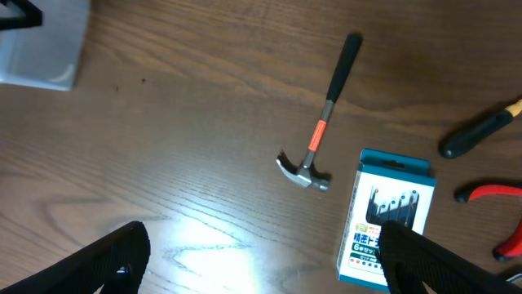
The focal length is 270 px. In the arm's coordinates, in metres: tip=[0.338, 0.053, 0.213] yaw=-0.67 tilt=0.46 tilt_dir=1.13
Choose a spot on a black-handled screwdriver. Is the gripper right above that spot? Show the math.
Black-handled screwdriver: pixel (477, 135)
Where the gripper would land: (280, 179)
Offset right in the image ≈ 0.209 m
Offset up in the image ≈ 0.051 m
Image right, in the arm's axes = (cos(yaw), sin(yaw)) = (cos(-0.67), sin(-0.67)) = (0.784, -0.621)
Image up, in the arm's axes = (-sin(yaw), cos(yaw)) = (0.621, 0.784)
Move = offset right * image right + offset up * image up = 0.209 * (0.784, -0.621) + 0.051 * (0.621, 0.784) = (0.196, -0.090) m
New position = tip + move = (0.338, 0.053) + (0.196, -0.090) = (0.534, -0.037) m
Length of the move = sqrt(0.196^2 + (-0.090)^2) = 0.216 m
Lined up (within 0.02 m)? 0.216 >= 0.02, so no
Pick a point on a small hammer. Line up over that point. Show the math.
Small hammer: pixel (322, 122)
Where the gripper would land: (280, 179)
Offset right in the image ≈ 0.049 m
Offset up in the image ≈ 0.066 m
Image right, in the arm's axes = (cos(yaw), sin(yaw)) = (cos(-0.67), sin(-0.67)) = (0.784, -0.621)
Image up, in the arm's axes = (-sin(yaw), cos(yaw)) = (0.621, 0.784)
Move = offset right * image right + offset up * image up = 0.049 * (0.784, -0.621) + 0.066 * (0.621, 0.784) = (0.079, 0.021) m
New position = tip + move = (0.338, 0.053) + (0.079, 0.021) = (0.417, 0.074) m
Length of the move = sqrt(0.079^2 + 0.021^2) = 0.082 m
Already lined up (within 0.02 m)? 0.082 >= 0.02, so no
